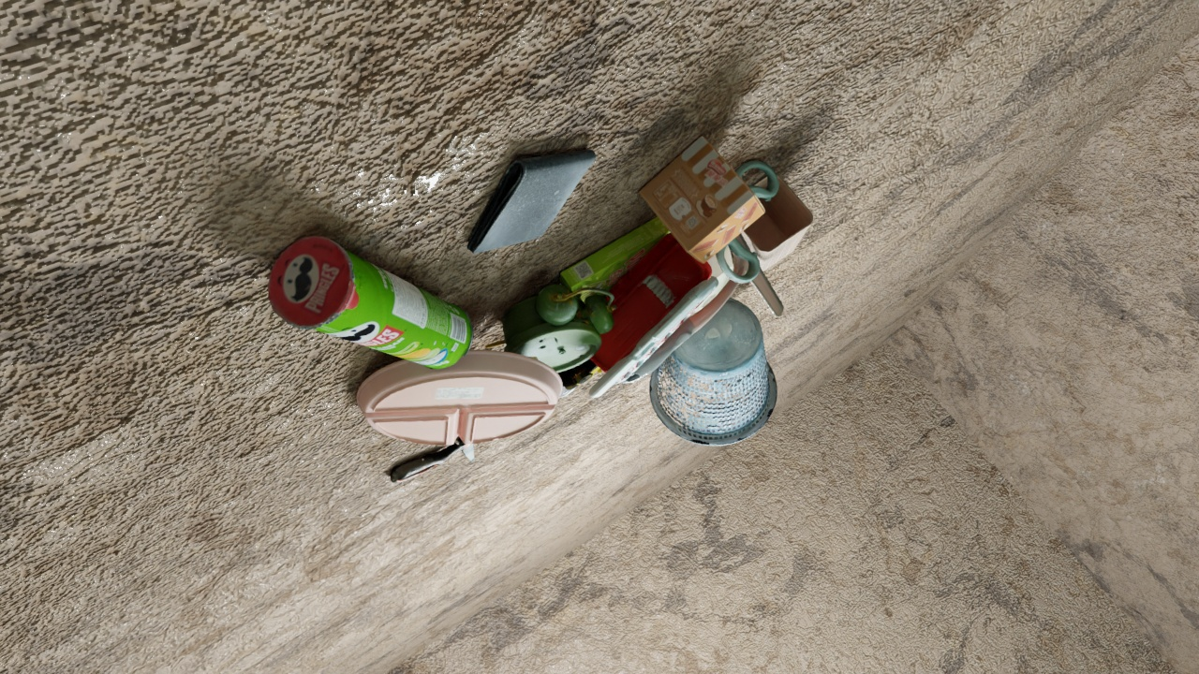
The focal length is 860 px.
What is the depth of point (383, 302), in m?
0.72
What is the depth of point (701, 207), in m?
0.92
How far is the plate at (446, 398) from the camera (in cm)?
96.7
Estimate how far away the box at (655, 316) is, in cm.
103.1
